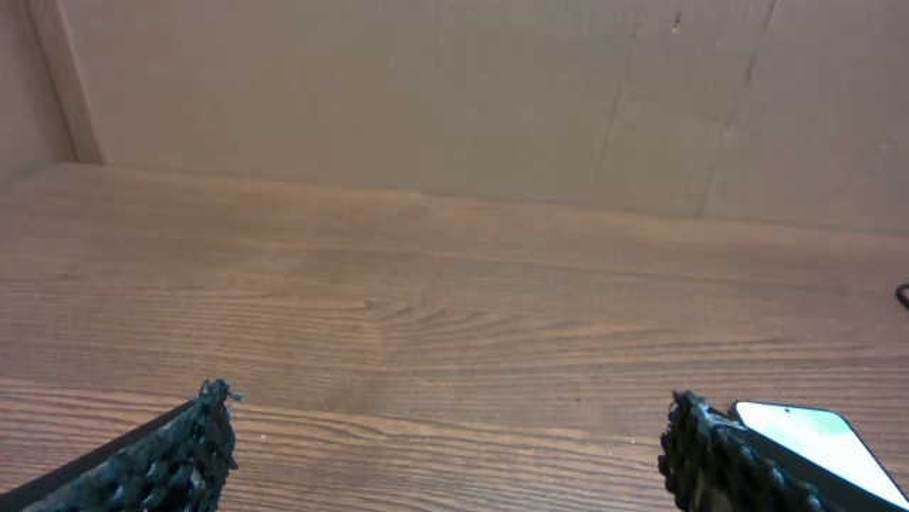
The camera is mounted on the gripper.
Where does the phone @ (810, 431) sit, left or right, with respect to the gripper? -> Right.
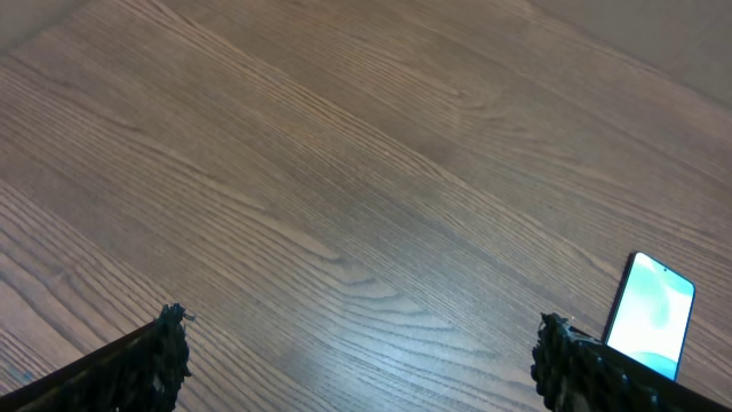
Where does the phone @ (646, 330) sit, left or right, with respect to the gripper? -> Right.
